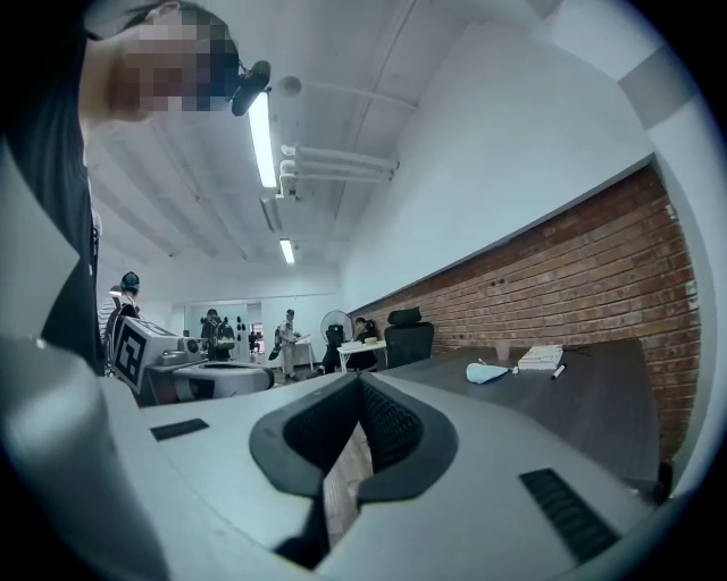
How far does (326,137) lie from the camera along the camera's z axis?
5.777 feet

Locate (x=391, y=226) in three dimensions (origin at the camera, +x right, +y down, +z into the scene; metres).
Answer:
(0.361, -0.825, 2.152)

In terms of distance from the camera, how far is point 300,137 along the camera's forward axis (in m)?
1.693

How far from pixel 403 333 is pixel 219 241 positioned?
16.613 ft

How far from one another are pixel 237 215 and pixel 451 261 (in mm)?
4021

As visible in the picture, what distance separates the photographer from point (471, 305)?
4.010ft

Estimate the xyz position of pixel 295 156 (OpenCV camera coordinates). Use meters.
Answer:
(-0.720, -1.425, 1.493)

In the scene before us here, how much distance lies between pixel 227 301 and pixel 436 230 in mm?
5713

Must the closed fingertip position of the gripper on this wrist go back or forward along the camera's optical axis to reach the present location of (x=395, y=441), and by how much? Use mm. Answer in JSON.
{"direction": "back", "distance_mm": 41}

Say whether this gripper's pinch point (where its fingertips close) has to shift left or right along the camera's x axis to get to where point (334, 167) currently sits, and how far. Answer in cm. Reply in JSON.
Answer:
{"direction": "left", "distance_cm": 33.3}

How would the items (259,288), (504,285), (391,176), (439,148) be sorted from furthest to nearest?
1. (259,288)
2. (391,176)
3. (439,148)
4. (504,285)

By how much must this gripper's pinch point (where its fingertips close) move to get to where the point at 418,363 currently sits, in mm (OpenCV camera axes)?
(391, 466, 1012)

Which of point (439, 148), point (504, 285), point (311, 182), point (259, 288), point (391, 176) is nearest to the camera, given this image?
point (504, 285)

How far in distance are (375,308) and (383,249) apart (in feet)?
4.004

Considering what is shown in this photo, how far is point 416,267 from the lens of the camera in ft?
5.608

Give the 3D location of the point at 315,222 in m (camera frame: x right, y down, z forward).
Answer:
(-1.023, -1.412, 3.436)

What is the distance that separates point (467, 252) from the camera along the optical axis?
1.090 metres

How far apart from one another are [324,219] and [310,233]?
544 millimetres

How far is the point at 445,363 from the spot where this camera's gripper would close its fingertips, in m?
1.116

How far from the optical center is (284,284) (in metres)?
4.888

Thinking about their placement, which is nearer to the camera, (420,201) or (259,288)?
(420,201)

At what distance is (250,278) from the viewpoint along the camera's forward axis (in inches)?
185.40

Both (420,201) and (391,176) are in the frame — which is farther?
(391,176)

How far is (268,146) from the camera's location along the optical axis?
139.0cm

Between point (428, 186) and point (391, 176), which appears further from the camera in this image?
point (391, 176)

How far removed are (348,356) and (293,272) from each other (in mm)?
3533

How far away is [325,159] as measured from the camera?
5.641 ft
